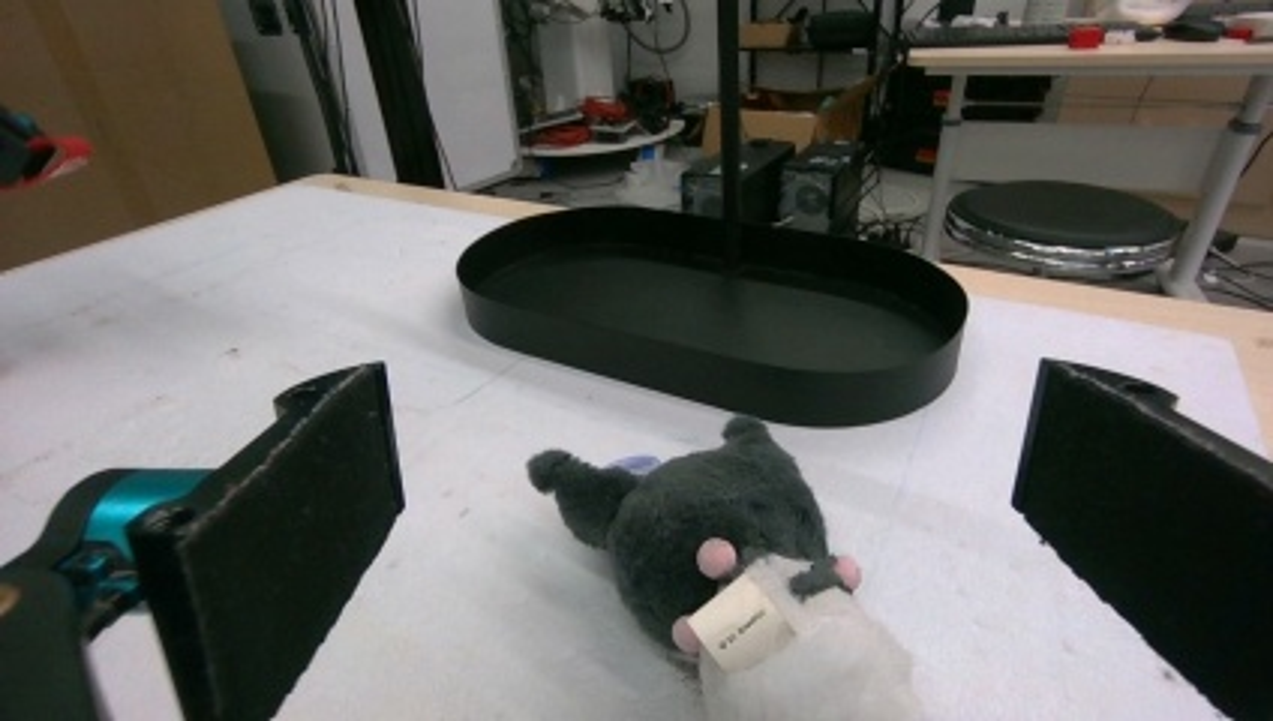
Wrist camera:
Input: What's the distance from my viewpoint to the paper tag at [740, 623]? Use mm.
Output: Roughly 139 mm
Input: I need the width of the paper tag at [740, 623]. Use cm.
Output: Roughly 1.7 cm
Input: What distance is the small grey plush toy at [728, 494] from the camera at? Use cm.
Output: Roughly 18.2 cm
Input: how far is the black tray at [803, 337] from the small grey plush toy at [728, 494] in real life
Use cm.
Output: Roughly 19.3 cm
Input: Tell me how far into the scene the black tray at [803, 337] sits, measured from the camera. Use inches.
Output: Roughly 14.0 in
